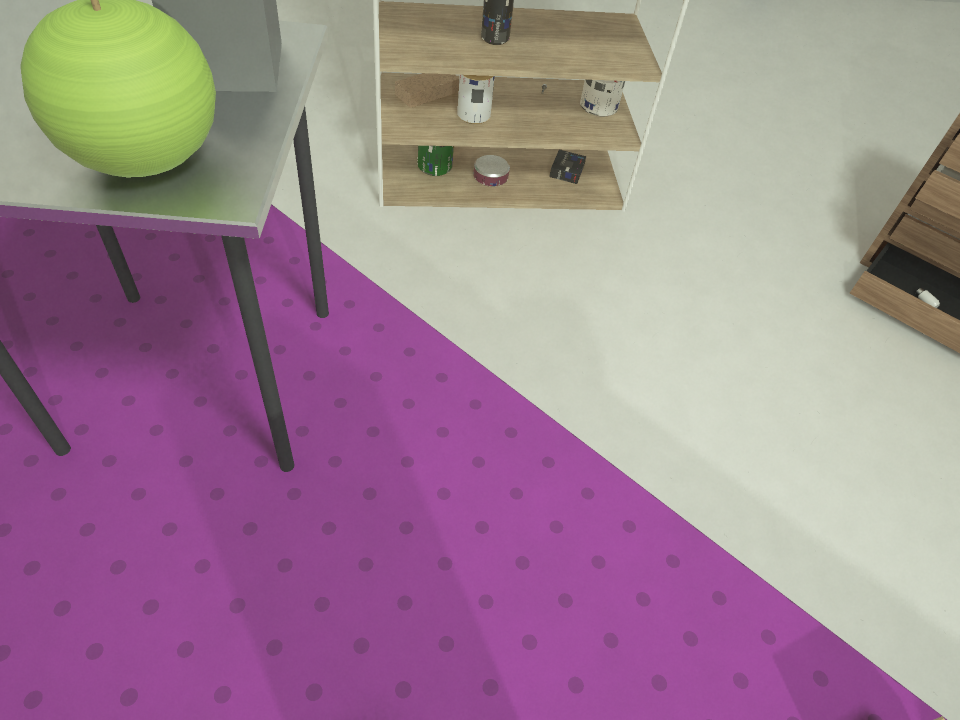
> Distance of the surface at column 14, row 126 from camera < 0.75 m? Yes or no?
yes
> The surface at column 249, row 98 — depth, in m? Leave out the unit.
0.331
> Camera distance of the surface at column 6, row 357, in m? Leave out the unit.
0.372
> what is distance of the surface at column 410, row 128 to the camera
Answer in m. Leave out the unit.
1.553
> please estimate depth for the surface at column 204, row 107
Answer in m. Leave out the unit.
0.272
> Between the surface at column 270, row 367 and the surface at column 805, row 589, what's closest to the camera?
surface at column 270, row 367
